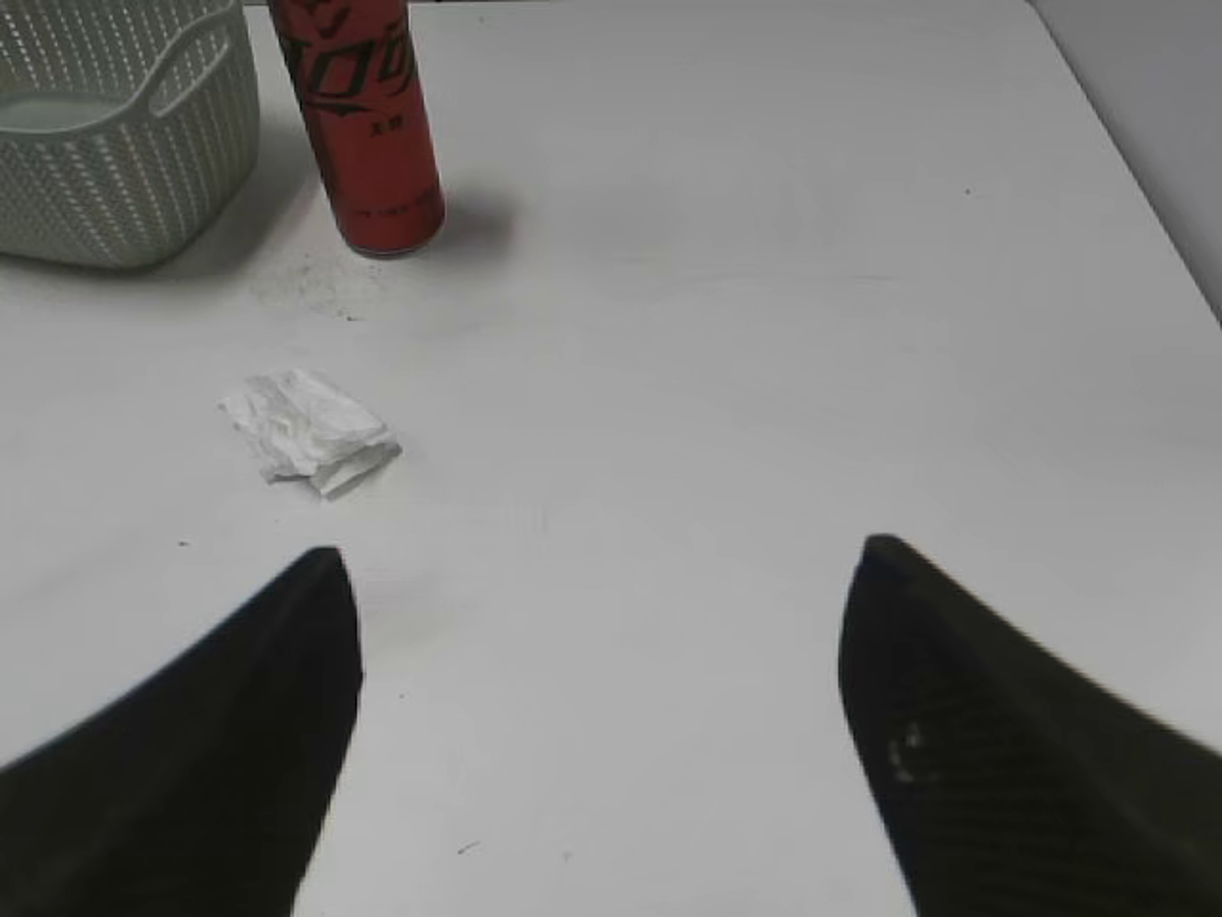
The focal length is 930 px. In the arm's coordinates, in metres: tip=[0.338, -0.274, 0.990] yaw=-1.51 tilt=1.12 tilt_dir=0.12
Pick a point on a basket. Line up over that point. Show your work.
Basket: pixel (115, 134)
Spot straight below the gripper: below the picture
Offset right in the picture ≈ -0.206 m
Offset up in the picture ≈ 0.282 m
Picture right, in the arm's axes = (cos(yaw), sin(yaw)) = (cos(-1.51), sin(-1.51)) = (0.061, -0.998)
Picture up, in the arm's axes = (-sin(yaw), cos(yaw)) = (0.998, 0.061)
Move = offset right * picture right + offset up * picture up = -0.206 * (0.061, -0.998) + 0.282 * (0.998, 0.061) = (0.269, 0.223) m
New position = tip + move = (0.338, -0.274) + (0.269, 0.223) = (0.607, -0.051) m
Length of the move = sqrt(0.269^2 + 0.223^2) = 0.349 m
Already lined up (within 0.02 m)? 0.349 >= 0.02, so no
